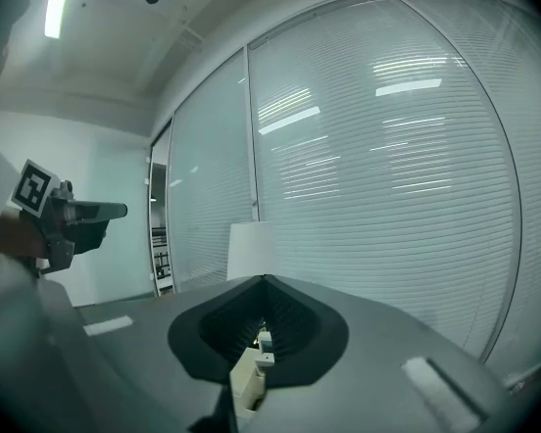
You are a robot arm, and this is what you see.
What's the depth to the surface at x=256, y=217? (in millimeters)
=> 662 mm.
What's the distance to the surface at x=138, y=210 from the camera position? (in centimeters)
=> 163.7 cm.
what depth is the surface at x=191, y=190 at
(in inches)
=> 38.6 in.
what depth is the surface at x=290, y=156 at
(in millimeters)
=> 574 mm.
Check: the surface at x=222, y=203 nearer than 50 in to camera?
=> Yes.
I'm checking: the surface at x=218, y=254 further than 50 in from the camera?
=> No.
